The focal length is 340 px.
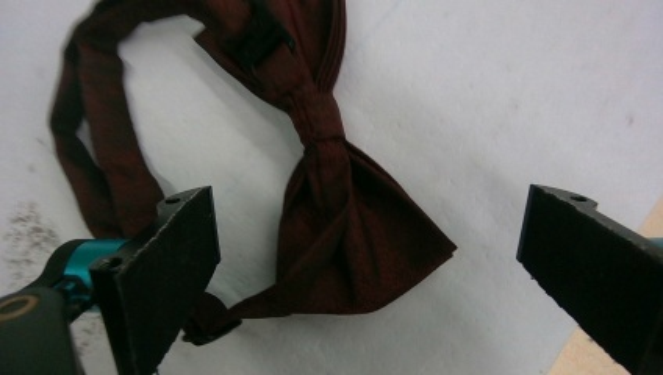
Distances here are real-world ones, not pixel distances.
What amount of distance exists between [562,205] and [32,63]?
0.179 meters

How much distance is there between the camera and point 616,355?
0.065 meters

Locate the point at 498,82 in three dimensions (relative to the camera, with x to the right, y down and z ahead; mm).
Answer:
(64, -41, 129)

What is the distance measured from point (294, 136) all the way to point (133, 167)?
56 millimetres

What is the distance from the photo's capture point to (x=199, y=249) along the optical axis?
0.271ft

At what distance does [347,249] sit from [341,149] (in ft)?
0.105

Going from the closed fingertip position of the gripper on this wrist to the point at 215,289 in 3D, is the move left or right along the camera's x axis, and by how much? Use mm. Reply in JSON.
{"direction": "left", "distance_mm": 48}

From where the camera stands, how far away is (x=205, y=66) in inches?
5.01

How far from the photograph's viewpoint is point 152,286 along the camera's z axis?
6.3cm

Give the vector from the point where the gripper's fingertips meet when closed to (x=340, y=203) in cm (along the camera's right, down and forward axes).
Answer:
(-0.6, -0.3, -0.3)

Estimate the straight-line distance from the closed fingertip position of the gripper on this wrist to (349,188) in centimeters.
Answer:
0.9

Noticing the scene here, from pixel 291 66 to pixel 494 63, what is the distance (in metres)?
0.080

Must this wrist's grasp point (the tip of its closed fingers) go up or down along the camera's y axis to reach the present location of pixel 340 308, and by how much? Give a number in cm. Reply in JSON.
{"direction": "down", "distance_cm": 3.0}

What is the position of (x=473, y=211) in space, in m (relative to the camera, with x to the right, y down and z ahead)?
(0.050, 0.008, 0.120)

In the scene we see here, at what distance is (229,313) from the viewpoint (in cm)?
10.9

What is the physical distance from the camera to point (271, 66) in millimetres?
108

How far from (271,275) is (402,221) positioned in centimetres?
4.8

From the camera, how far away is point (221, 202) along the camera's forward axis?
4.65 inches

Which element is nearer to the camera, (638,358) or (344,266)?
(638,358)

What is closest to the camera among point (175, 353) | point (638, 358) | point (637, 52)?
point (638, 358)

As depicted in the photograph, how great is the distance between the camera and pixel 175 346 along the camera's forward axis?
0.109m

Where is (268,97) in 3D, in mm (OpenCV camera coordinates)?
(-21, -31, 116)

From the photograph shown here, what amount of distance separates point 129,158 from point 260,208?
48 millimetres

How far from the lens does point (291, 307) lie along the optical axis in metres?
0.106

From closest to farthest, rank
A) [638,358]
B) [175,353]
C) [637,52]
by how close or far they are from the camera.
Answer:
[638,358]
[175,353]
[637,52]

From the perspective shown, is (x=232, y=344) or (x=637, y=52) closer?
(x=232, y=344)

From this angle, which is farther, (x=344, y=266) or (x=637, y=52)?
(x=637, y=52)
